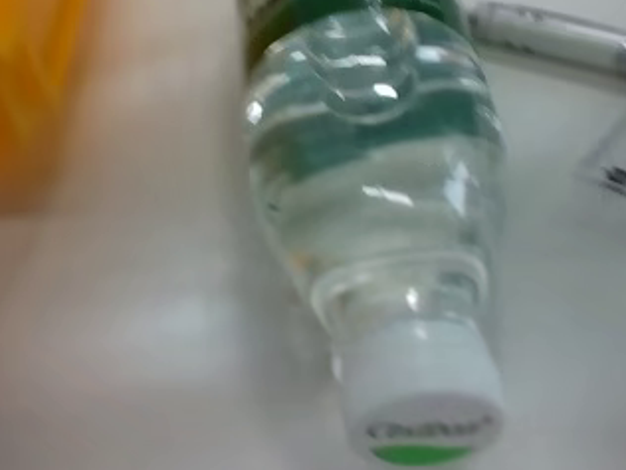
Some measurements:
The distance between the lens and the spot at pixel <56, 439> is 11.2 inches.
As far as I can tell, the spot at pixel <460, 84> is 10.9 inches from the camera.
The estimated depth of the spot at pixel <28, 318> from the camera is 12.1 inches.
From the camera's viewpoint, the closer of the spot at pixel <579, 161> and the spot at pixel <325, 302> is the spot at pixel <325, 302>.
From the lens, the spot at pixel <375, 375> is about 9.2 inches away.
The range from the camera to the spot at pixel <177, 139> is 13.5 inches.
